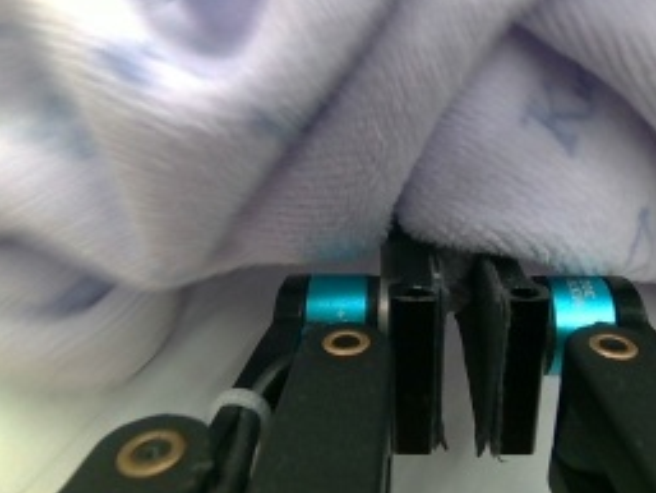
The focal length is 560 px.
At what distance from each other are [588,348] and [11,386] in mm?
114

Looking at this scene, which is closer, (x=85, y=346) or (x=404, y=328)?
(x=404, y=328)

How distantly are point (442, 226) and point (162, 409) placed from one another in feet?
0.238

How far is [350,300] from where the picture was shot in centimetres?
8.1

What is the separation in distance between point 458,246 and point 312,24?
0.040 metres

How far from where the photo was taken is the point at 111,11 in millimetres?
72

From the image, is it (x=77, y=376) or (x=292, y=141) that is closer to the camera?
(x=292, y=141)

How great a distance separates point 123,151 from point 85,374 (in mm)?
65

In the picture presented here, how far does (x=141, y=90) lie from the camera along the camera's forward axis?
7.0cm

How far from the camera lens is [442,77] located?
7.1 centimetres

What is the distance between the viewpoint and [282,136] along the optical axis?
0.075m

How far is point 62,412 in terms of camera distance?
0.396ft

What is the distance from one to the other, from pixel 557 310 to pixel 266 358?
0.134ft

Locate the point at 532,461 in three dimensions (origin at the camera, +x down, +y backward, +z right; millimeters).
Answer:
(41, -104, 40)

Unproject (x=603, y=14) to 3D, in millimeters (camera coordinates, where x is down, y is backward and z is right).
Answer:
(-31, -68, 36)

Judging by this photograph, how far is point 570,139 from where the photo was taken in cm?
7.6

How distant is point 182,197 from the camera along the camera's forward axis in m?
0.077

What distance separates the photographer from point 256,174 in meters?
0.077

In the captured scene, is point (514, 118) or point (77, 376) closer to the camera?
point (514, 118)

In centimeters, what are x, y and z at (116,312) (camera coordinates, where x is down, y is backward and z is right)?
(1.3, -11.7, -4.2)

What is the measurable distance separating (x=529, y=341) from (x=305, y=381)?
0.033m
